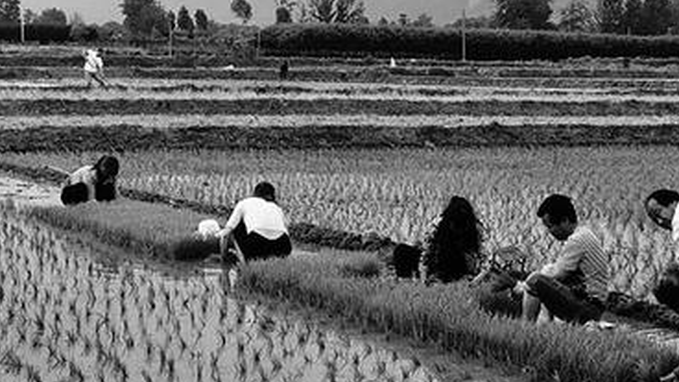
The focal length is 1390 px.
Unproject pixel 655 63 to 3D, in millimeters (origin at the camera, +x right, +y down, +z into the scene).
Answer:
(12424, -5012, 53962)

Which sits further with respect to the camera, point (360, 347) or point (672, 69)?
point (672, 69)

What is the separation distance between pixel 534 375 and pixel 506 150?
1433cm

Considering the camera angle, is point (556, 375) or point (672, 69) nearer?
point (556, 375)

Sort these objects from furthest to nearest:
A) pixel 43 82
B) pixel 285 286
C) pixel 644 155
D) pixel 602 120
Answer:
pixel 43 82, pixel 602 120, pixel 644 155, pixel 285 286

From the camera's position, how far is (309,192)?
1451 centimetres

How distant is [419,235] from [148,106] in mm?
14041

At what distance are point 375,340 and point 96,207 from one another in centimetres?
537

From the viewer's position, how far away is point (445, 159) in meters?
18.8

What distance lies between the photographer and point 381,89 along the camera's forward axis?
104 feet

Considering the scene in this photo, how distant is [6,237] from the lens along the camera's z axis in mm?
11211

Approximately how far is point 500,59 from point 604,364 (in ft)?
177

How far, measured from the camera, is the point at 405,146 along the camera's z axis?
68.2ft

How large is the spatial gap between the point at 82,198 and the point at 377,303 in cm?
579

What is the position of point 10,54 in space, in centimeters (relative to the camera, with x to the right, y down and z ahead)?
(-1059, -439, 4573)

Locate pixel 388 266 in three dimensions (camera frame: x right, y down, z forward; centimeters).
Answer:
(33, 51, 941)

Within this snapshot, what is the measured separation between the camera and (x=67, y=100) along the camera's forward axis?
24563 mm

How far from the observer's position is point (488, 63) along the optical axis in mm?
52204

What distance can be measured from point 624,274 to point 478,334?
8.40 feet

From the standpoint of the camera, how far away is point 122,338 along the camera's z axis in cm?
740

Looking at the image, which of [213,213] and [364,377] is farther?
[213,213]

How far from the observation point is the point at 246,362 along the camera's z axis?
682cm

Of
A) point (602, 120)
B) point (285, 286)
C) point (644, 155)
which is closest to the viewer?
point (285, 286)
